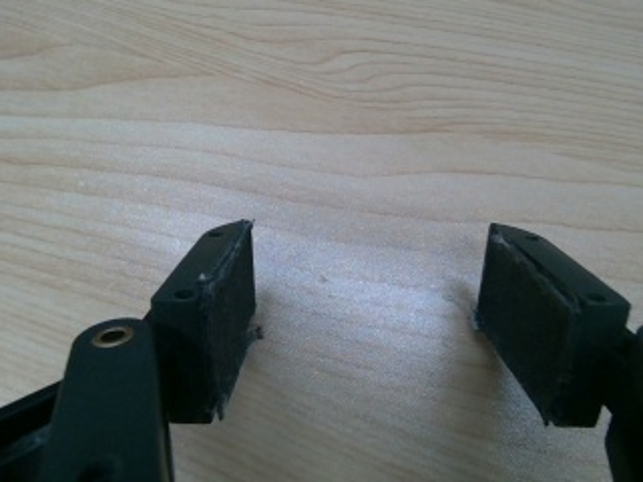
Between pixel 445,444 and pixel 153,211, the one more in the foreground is pixel 445,444.
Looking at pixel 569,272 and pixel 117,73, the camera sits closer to pixel 569,272.
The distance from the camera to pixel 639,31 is 6.2 inches.
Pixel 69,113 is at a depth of 5.5 inches.
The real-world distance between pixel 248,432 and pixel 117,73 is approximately 4.9 inches.
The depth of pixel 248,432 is 3.6 inches.
